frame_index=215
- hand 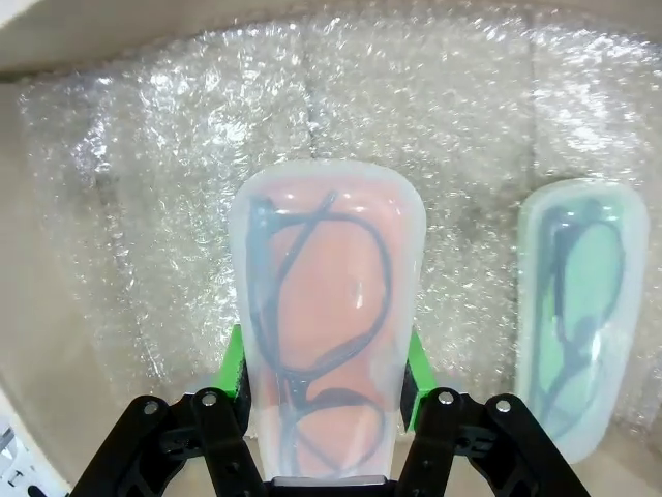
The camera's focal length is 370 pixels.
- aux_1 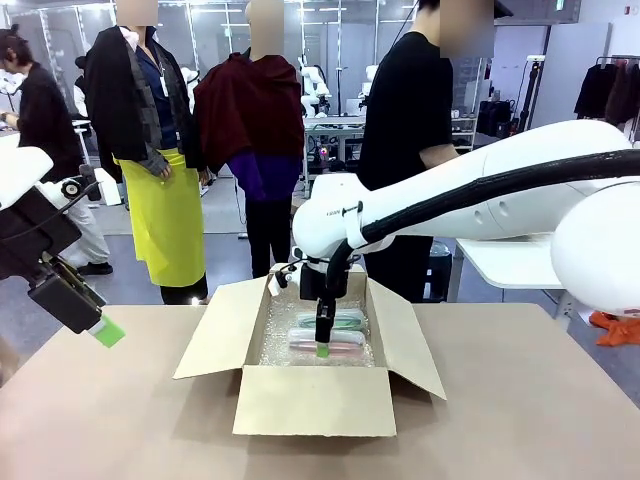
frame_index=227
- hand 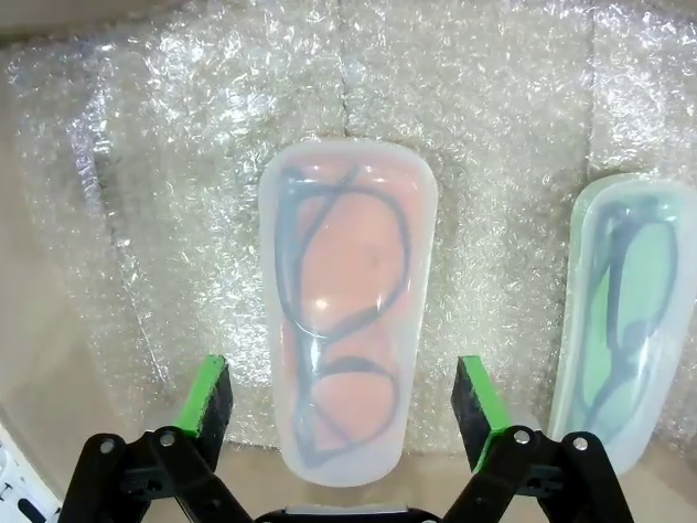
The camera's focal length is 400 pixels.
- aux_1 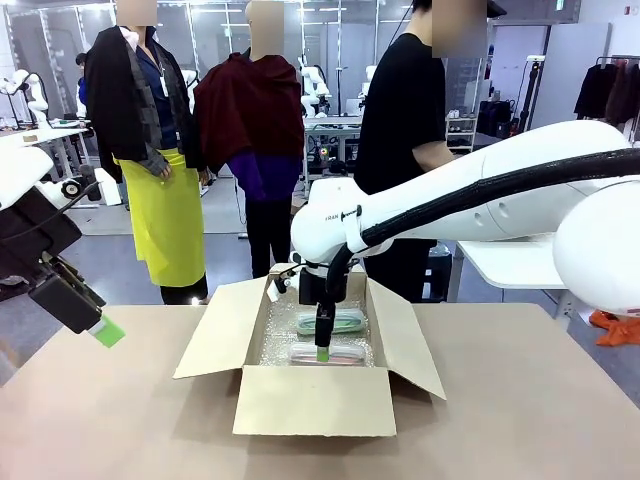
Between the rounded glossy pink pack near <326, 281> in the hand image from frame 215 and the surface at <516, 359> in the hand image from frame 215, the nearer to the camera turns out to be the rounded glossy pink pack near <326, 281> in the hand image from frame 215.
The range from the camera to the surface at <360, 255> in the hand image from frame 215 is 10.9 cm.
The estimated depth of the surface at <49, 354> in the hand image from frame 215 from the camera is 14.1 cm.
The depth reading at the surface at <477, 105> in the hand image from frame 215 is 14.4 cm.
